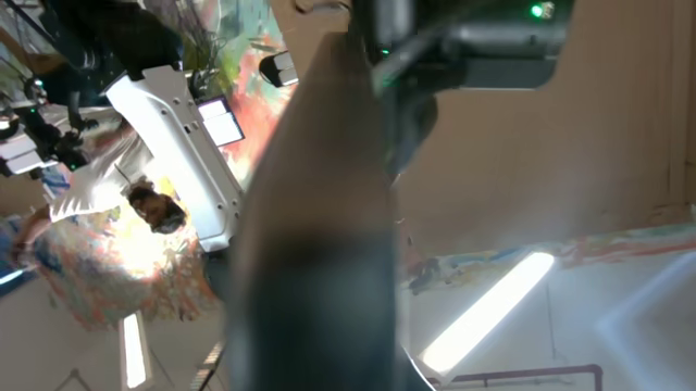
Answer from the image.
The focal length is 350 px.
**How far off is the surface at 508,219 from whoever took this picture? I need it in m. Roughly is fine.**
0.90 m

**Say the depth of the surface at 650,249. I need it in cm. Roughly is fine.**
245 cm

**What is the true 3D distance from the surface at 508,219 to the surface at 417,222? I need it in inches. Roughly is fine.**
9 in

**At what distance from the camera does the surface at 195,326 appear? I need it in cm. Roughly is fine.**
312 cm

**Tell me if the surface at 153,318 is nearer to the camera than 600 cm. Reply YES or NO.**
YES

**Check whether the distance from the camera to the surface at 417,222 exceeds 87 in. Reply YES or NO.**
NO

